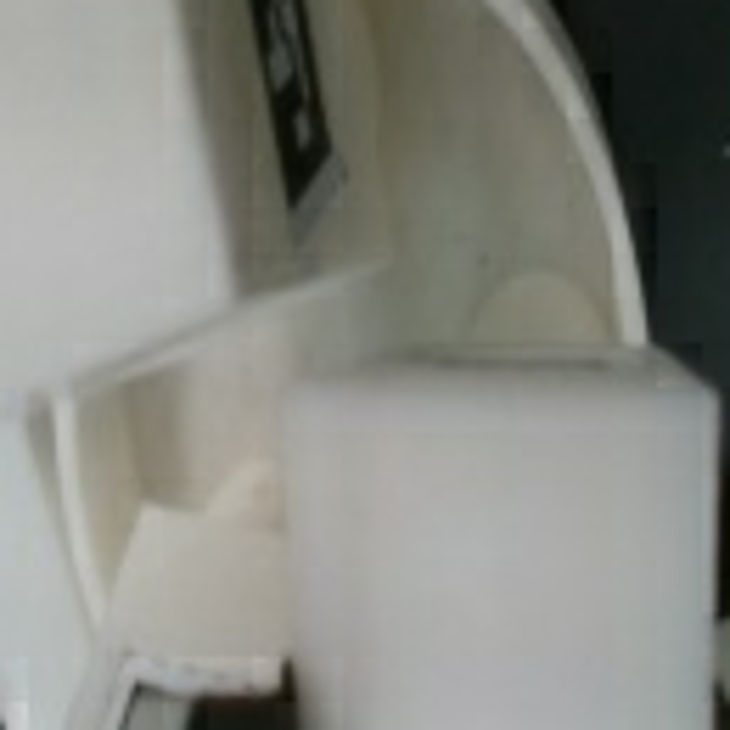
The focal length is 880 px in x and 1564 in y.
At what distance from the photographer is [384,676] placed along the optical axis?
7.9cm

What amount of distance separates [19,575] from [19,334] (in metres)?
0.09

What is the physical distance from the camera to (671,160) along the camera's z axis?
15.8 cm

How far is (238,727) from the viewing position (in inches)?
3.18

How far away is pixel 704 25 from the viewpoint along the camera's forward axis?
0.15 metres

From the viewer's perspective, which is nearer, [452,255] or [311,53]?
[311,53]

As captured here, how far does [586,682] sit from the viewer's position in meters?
0.08

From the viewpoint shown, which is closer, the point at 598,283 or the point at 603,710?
the point at 603,710

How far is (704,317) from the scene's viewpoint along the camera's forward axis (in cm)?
16.3

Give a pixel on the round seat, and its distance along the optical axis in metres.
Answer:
(525,148), 0.137 metres

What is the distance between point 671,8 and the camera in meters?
0.15

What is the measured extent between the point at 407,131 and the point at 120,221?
0.267 ft

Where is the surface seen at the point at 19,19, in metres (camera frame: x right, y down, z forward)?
(-0.031, -0.018, 0.082)

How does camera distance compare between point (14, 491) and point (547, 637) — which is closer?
point (547, 637)

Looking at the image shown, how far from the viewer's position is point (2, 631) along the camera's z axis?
170mm

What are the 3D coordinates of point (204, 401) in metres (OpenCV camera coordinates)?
(-0.029, 0.004, 0.166)
